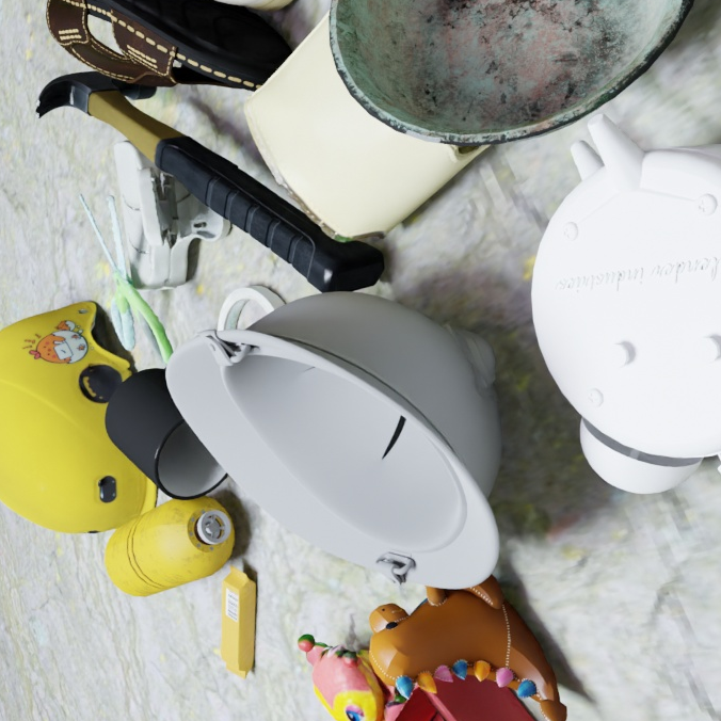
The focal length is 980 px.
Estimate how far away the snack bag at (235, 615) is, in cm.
80.2
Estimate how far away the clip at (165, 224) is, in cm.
78.4
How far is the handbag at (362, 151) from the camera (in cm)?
53.8
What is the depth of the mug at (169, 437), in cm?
78.7
